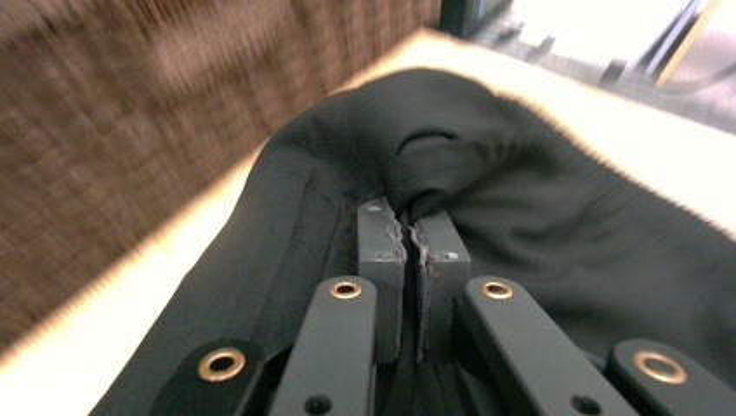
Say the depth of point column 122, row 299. 199 mm.
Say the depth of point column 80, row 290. 203 mm.
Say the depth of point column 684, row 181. 215 mm.
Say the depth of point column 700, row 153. 227 mm.
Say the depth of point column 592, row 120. 252 mm.
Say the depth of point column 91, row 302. 197 mm.
